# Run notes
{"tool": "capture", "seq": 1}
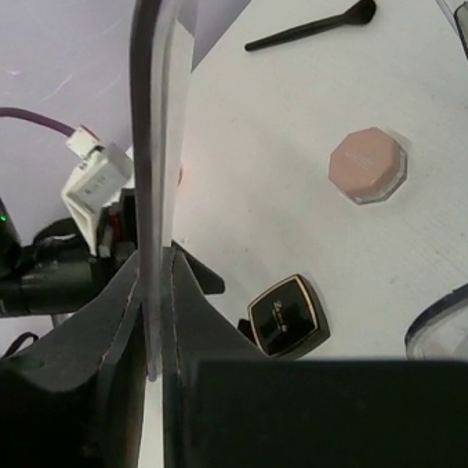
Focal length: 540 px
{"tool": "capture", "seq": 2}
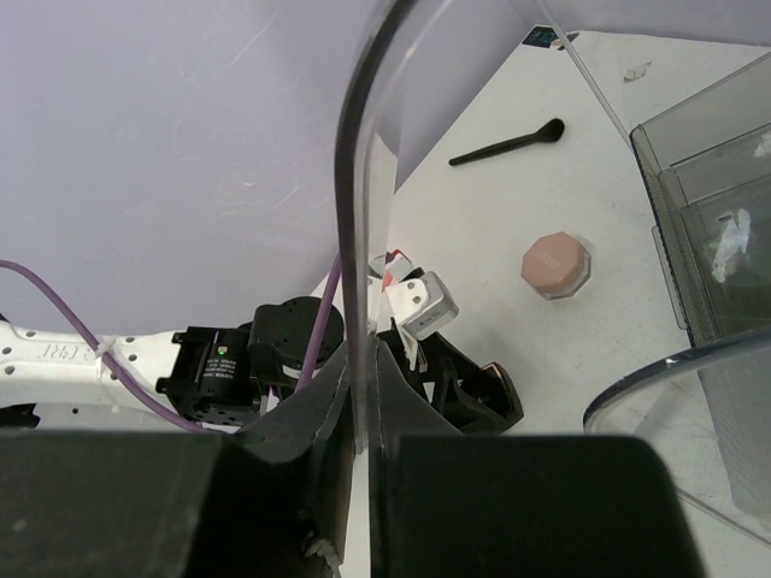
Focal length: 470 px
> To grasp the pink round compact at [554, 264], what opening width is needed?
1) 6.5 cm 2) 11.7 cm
1
